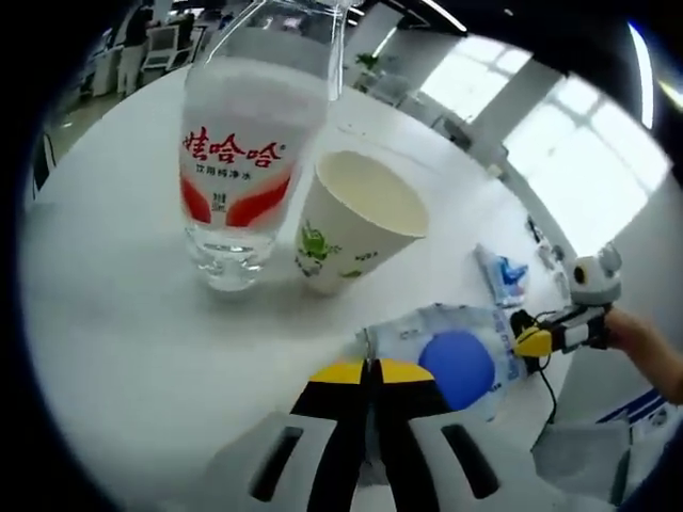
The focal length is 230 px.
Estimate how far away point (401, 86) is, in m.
2.36
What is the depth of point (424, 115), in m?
2.73
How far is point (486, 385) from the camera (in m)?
0.17
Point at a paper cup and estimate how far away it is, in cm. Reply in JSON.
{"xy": [337, 229], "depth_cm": 10.8}
